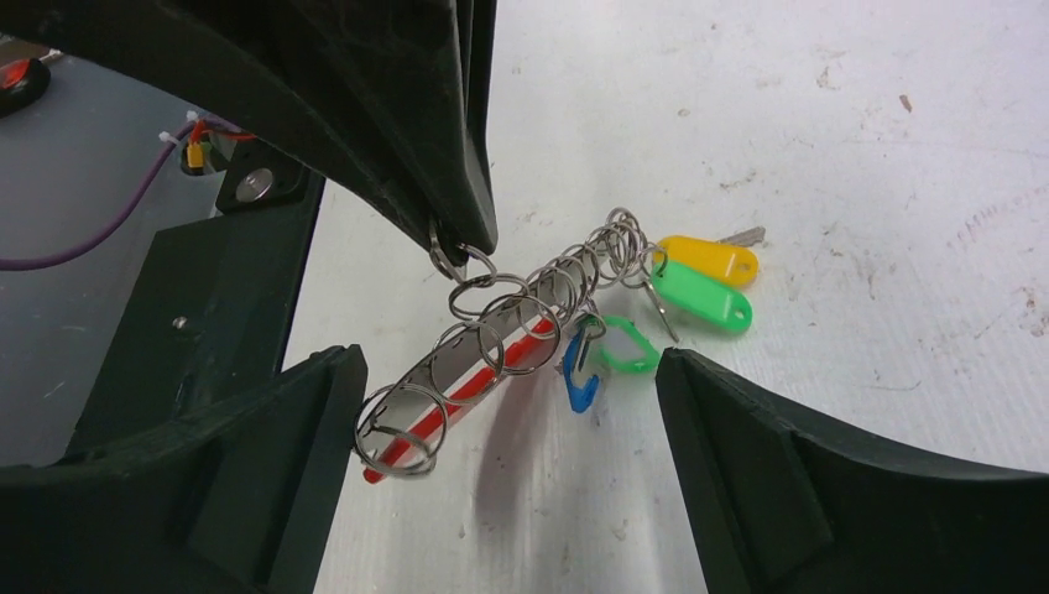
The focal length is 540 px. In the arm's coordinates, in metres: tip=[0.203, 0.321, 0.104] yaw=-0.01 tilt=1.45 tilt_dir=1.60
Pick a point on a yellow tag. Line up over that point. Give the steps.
Yellow tag: pixel (723, 260)
Spot straight below the gripper: (509, 361)
Error right in the picture ≈ 0.075 m
Error up in the picture ≈ 0.079 m
Picture right, in the arm's axes = (cos(yaw), sin(yaw)) = (cos(-0.01), sin(-0.01)) = (1.000, -0.010)
Picture up, in the arm's axes = (-sin(yaw), cos(yaw)) = (0.010, 1.000)
Move = error right * picture right + error up * picture up = 0.075 * (1.000, -0.010) + 0.079 * (0.010, 1.000) = (0.076, 0.078) m
New position = tip + move = (0.203, 0.321) + (0.076, 0.078) = (0.279, 0.399) m
Length of the move = sqrt(0.076^2 + 0.078^2) = 0.109 m
Lined up to begin with (within 0.02 m)? 0.109 >= 0.02, so no
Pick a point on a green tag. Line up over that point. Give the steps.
Green tag: pixel (689, 290)
Spot straight below the gripper: (509, 361)
Error right in the picture ≈ 0.057 m
Error up in the picture ≈ 0.064 m
Picture right, in the arm's axes = (cos(yaw), sin(yaw)) = (cos(-0.01), sin(-0.01)) = (1.000, -0.010)
Picture up, in the arm's axes = (-sin(yaw), cos(yaw)) = (0.010, 1.000)
Move = error right * picture right + error up * picture up = 0.057 * (1.000, -0.010) + 0.064 * (0.010, 1.000) = (0.058, 0.063) m
New position = tip + move = (0.203, 0.321) + (0.058, 0.063) = (0.261, 0.384) m
Length of the move = sqrt(0.058^2 + 0.063^2) = 0.086 m
Lined up to begin with (within 0.02 m)? 0.086 >= 0.02, so no
